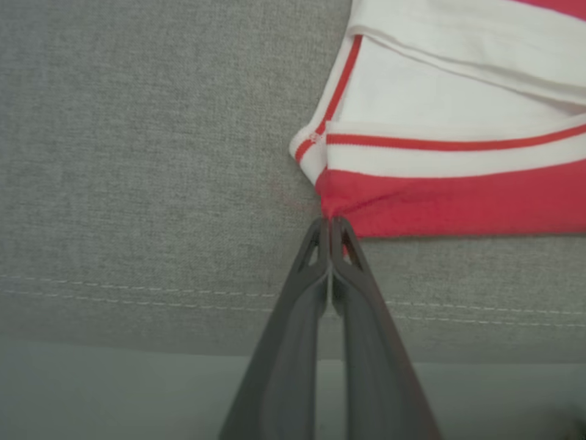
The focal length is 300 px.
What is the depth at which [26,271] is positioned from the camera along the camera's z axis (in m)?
0.133

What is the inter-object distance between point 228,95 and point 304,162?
0.043 meters

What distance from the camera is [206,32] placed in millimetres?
127

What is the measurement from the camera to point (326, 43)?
126mm

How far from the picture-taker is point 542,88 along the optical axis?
112 millimetres

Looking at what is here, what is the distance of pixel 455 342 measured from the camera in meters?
0.129

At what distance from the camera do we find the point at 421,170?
0.114 m

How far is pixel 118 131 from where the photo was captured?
0.410ft

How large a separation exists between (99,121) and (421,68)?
0.446 feet

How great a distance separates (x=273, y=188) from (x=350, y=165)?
33mm

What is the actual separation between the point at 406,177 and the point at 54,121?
14.5 centimetres

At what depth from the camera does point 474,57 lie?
0.115 metres

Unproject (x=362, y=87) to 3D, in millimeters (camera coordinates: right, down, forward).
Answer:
(29, -55, 119)

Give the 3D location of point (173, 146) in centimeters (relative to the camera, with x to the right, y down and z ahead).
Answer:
(-4.8, -3.0, 12.4)

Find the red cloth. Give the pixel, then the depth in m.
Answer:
(510, 201), 0.117 m
